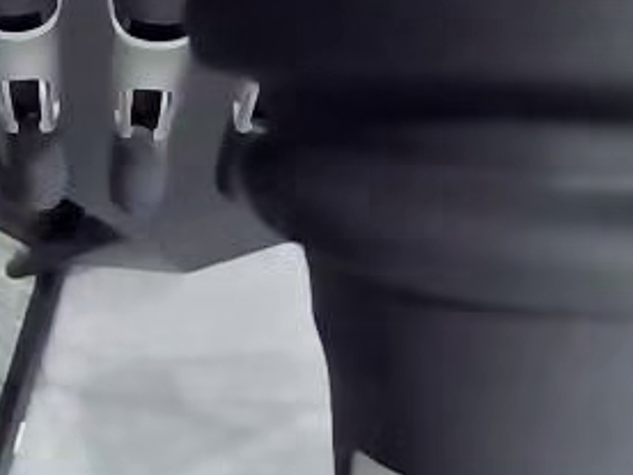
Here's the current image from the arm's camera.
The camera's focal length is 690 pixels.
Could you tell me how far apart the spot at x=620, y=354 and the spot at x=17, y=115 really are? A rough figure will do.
15 centimeters

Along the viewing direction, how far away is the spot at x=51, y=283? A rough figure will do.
76 centimeters

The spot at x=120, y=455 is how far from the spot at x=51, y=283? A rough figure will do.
26 centimeters

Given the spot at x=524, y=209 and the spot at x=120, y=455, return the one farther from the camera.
The spot at x=120, y=455

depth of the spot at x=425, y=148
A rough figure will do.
6 centimeters

